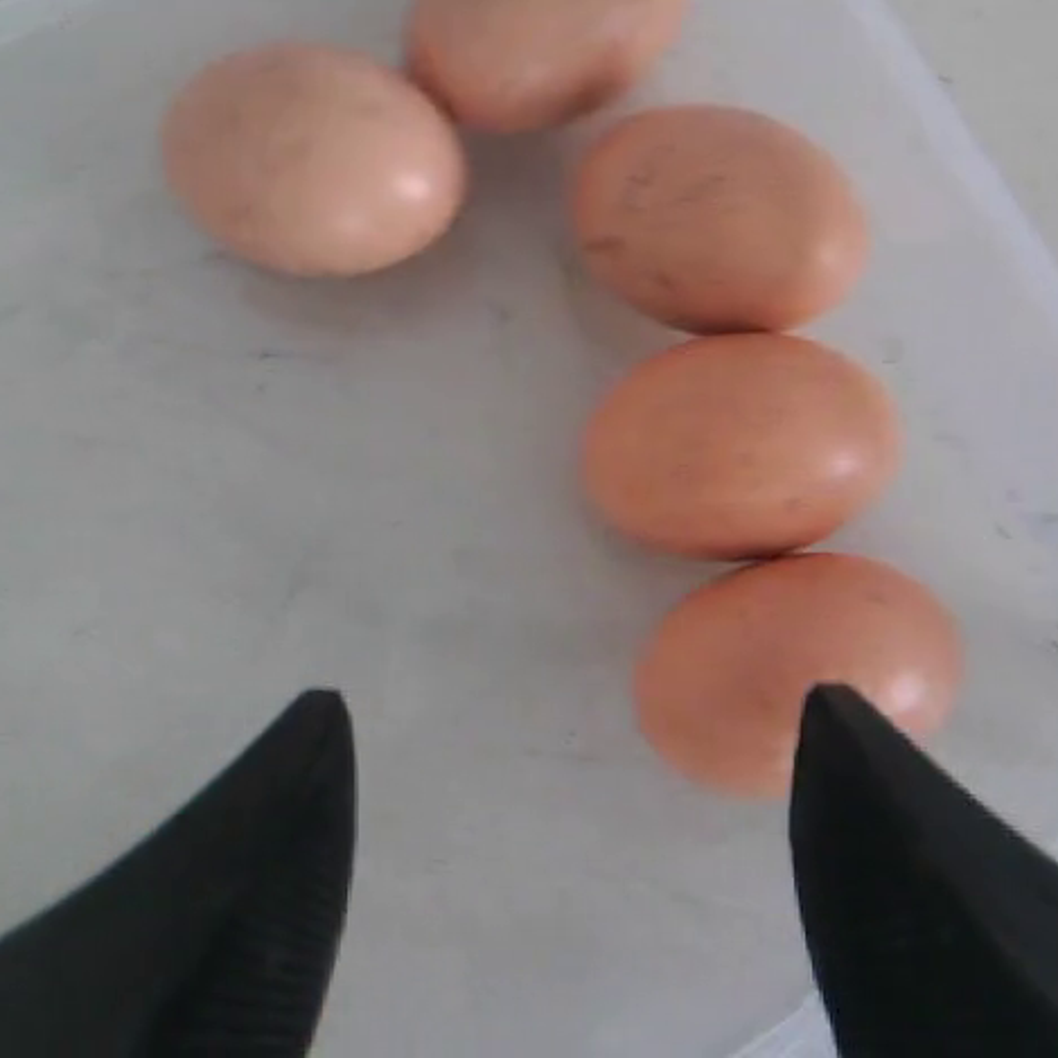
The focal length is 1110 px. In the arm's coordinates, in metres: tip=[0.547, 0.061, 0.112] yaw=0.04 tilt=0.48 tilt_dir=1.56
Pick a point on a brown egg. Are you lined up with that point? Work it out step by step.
Brown egg: pixel (307, 154)
Spot straight below the gripper: (555, 691)
Error right in the image ≈ -0.046 m
Error up in the image ≈ 0.095 m
Image right, in the arm's axes = (cos(yaw), sin(yaw)) = (cos(0.04), sin(0.04)) = (0.999, 0.040)
Image up, in the arm's axes = (-sin(yaw), cos(yaw)) = (-0.040, 0.999)
Move = error right · image right + error up · image up = -0.046 · (0.999, 0.040) + 0.095 · (-0.040, 0.999) = (-0.050, 0.093) m
Target = tip + move = (0.547, 0.061) + (-0.050, 0.093) = (0.497, 0.154) m
Length of the move = √((-0.050)² + 0.093²) = 0.106 m
Lined up (within 0.02 m)? 0.106 ≥ 0.02, so no
